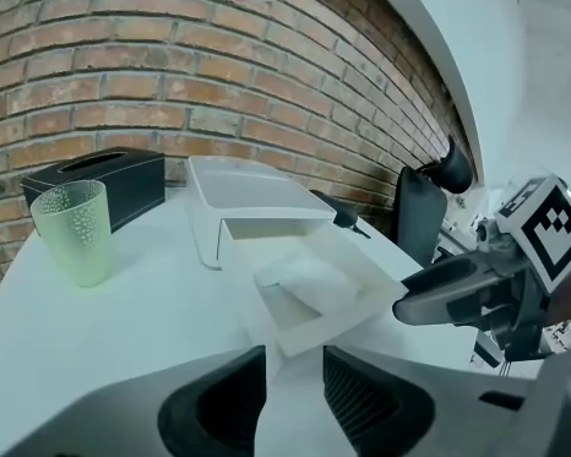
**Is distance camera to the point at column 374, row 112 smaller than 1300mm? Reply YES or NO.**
YES

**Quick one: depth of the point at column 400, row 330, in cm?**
About 21.2cm.

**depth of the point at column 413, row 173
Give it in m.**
It's roughly 0.556m from the lens.

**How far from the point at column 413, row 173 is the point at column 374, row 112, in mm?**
Somewhere around 246mm.

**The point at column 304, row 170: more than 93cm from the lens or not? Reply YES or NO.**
NO

